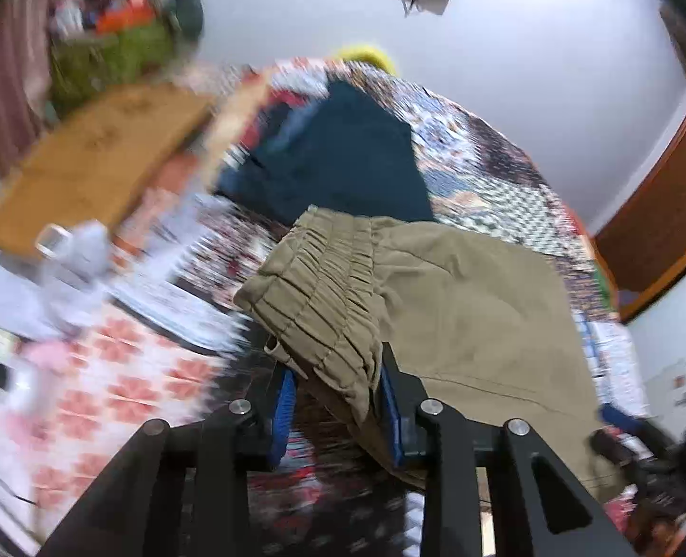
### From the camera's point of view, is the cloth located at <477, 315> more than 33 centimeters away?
No.

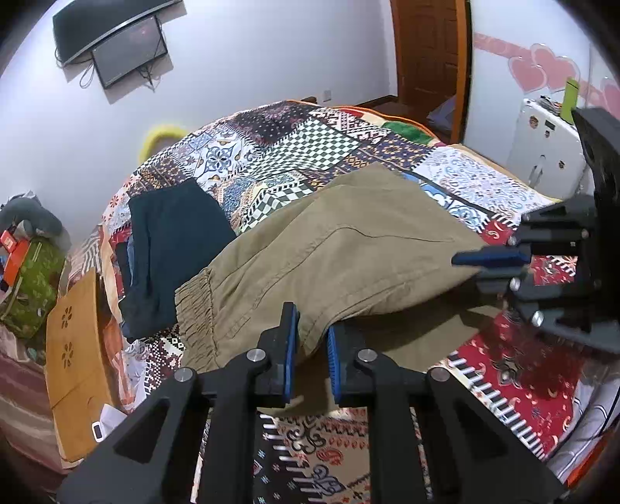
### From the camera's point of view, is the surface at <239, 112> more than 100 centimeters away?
No.

